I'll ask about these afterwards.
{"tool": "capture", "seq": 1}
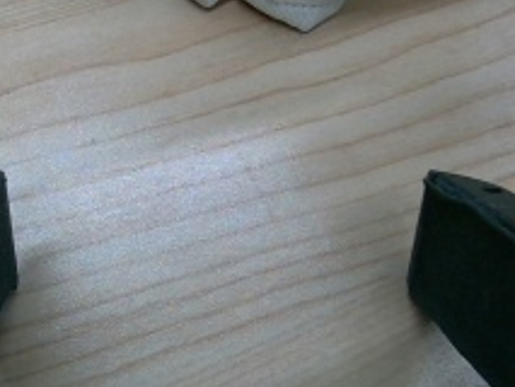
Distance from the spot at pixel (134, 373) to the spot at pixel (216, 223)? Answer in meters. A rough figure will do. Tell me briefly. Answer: The distance is about 0.03 m.
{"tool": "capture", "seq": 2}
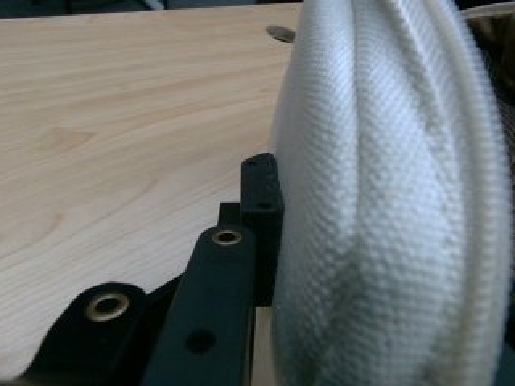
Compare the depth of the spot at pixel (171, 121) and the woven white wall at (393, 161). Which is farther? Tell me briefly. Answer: Probably the spot at pixel (171, 121).
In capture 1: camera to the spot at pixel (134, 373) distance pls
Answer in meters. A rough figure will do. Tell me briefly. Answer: Somewhere near 0.09 m.
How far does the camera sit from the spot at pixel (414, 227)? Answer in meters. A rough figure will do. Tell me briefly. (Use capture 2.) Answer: That's 0.06 m.
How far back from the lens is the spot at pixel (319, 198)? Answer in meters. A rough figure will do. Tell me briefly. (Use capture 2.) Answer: Its depth is about 0.07 m.
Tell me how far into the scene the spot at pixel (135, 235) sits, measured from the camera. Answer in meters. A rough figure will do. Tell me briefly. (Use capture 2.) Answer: 0.21 m, roughly.
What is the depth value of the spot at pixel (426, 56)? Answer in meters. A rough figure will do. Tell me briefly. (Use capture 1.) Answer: Close to 0.14 m.
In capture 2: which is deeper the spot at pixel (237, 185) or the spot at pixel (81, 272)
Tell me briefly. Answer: The spot at pixel (237, 185), it's more distant.
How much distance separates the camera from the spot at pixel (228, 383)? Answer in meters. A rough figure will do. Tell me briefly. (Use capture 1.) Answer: The camera is 0.09 m from the spot at pixel (228, 383).
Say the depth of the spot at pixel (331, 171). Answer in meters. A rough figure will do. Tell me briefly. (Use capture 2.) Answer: It's roughly 0.07 m from the lens.
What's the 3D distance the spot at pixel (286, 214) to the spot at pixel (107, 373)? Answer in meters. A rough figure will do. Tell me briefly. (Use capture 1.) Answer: About 0.05 m apart.
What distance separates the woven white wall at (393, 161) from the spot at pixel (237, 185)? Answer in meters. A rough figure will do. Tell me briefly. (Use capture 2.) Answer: Around 0.20 m, point to point.
